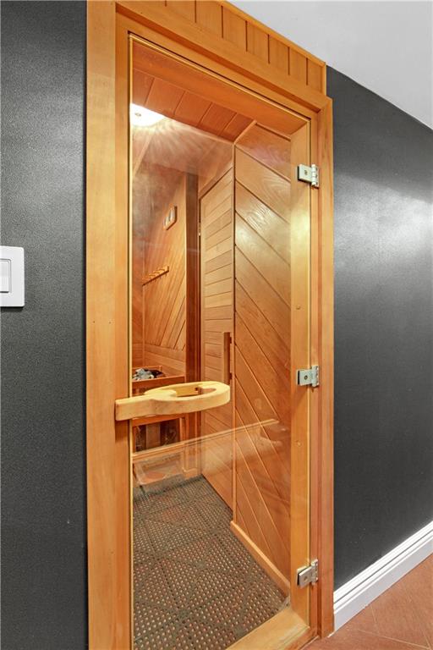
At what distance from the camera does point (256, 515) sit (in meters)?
1.34

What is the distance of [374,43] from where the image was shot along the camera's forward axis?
1.23 m

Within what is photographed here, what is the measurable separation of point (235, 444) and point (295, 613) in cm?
73

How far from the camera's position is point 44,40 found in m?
0.78

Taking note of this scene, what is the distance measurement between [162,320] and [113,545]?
2.15 ft

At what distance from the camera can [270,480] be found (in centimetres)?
135

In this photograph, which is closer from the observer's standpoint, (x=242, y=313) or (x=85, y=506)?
(x=85, y=506)

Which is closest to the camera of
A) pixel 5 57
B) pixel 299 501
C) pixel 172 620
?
pixel 5 57

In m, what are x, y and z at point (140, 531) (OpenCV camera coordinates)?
(-0.24, 0.66, 1.00)

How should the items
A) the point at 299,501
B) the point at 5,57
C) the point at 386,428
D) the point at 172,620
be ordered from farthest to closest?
the point at 386,428 → the point at 299,501 → the point at 172,620 → the point at 5,57

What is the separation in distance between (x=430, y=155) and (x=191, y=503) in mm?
2147

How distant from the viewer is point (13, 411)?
75cm

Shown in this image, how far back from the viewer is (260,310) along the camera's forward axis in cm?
133

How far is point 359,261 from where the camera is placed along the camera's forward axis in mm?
1412

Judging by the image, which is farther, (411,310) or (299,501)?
(411,310)

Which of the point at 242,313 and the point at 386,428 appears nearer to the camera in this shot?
the point at 242,313

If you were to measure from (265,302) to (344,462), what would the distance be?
779 millimetres

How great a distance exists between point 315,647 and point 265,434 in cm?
81

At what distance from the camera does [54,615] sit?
792 millimetres

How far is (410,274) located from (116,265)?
1.52 m

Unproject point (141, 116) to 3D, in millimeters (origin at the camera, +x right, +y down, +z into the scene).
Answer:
(-240, -669, 1004)

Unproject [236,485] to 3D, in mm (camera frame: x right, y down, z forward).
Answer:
(82, 658, 1283)

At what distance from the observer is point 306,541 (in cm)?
127
